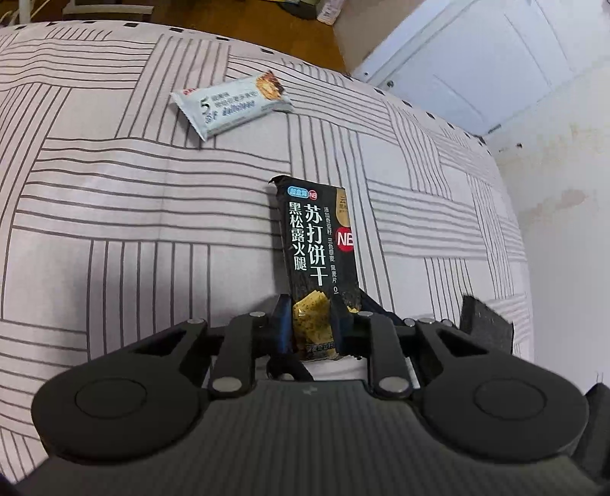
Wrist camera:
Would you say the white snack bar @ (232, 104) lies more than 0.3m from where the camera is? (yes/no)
no
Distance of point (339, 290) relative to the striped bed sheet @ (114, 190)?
I'd say 14.7cm.
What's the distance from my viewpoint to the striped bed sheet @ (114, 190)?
14.2cm, roughly.
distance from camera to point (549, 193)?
Point (549, 193) sits about 113.6cm away.
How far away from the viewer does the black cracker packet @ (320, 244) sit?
I'd estimate 16.3cm.
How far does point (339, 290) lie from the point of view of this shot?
Its depth is about 15.7cm.
